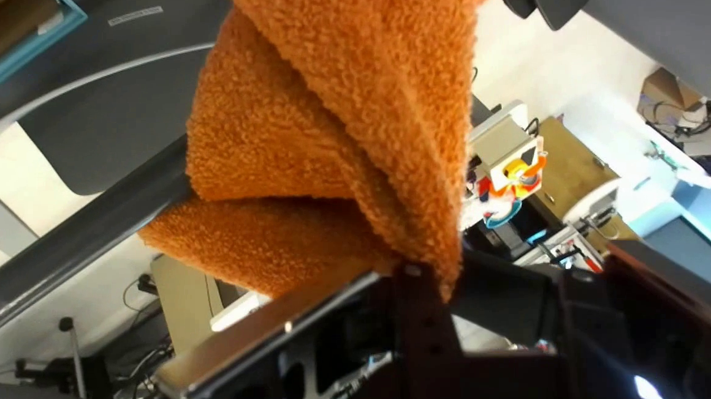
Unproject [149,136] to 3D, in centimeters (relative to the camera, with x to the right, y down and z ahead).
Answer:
(-37.8, -11.5, 82.4)

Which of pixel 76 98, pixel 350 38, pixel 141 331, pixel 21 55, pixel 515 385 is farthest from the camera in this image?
pixel 141 331

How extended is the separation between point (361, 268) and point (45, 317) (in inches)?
72.94

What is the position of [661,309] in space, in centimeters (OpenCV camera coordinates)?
(7.3, 2.6, 10.7)

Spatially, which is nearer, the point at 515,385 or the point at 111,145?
the point at 515,385

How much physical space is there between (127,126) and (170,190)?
708 mm

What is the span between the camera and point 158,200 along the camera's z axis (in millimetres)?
184

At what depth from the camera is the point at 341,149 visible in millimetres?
132

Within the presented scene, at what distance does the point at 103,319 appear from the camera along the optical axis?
170.6 cm

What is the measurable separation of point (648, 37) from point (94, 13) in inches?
32.48

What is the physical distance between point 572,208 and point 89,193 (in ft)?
7.134

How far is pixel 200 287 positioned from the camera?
158.6 centimetres

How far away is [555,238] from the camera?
89.82 inches

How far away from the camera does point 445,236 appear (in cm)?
13.0

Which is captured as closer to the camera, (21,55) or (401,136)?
(401,136)

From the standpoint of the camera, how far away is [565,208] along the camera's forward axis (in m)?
2.315

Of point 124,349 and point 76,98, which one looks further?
point 124,349

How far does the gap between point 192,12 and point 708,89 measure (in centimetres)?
79.8

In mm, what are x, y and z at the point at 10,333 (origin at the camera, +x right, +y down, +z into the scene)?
(-1195, 464, 1541)

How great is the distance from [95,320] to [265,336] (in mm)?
1918

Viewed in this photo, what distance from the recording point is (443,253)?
13.0 cm

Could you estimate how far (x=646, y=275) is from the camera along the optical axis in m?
0.112

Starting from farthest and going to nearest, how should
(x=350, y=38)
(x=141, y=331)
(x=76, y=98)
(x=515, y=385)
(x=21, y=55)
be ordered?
1. (x=141, y=331)
2. (x=76, y=98)
3. (x=21, y=55)
4. (x=350, y=38)
5. (x=515, y=385)
